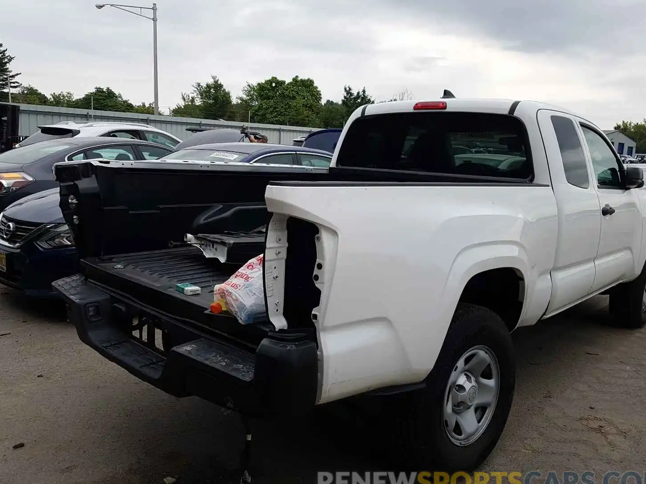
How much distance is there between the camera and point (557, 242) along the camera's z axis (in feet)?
11.5

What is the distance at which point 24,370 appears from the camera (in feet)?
13.6

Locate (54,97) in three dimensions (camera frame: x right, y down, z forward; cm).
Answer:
(-3197, -1721, 6869)

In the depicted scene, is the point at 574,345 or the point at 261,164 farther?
the point at 574,345

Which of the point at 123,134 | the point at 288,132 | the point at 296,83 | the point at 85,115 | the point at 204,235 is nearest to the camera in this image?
the point at 204,235

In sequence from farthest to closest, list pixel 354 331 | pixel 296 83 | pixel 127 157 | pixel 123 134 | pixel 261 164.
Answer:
pixel 296 83 > pixel 123 134 > pixel 127 157 > pixel 261 164 > pixel 354 331

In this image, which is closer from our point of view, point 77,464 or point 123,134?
point 77,464

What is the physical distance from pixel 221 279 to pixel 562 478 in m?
2.09

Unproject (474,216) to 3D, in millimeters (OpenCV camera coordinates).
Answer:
(717, -121, 2714)

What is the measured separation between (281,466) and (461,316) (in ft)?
4.08

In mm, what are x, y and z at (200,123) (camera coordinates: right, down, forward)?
(-5394, -5211, 25218)

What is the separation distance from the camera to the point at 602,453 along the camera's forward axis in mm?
3234

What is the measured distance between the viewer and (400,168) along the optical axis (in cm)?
425

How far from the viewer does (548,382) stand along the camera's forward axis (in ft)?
13.9

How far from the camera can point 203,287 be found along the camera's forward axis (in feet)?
9.61

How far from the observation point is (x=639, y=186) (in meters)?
4.57

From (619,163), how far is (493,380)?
101 inches

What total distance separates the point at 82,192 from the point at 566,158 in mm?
3055

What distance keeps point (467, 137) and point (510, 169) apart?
387mm

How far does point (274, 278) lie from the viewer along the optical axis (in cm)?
217

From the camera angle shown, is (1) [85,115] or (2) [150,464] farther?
(1) [85,115]

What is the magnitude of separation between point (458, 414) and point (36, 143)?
752 cm

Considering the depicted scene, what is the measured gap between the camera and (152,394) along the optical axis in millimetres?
3844
